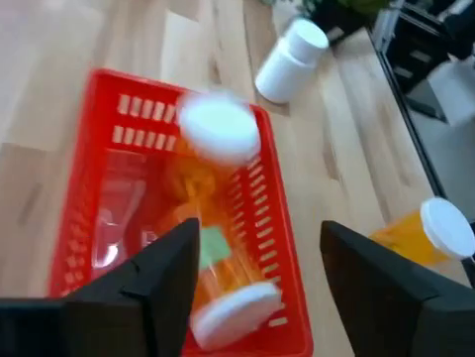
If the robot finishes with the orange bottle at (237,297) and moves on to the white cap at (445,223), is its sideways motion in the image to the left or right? right
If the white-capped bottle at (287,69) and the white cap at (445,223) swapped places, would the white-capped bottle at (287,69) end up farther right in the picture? yes
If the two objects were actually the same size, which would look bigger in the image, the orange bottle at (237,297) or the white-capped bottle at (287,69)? the orange bottle
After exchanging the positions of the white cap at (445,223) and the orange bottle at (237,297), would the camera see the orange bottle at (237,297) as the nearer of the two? no
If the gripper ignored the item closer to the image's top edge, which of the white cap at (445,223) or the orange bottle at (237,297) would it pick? the orange bottle
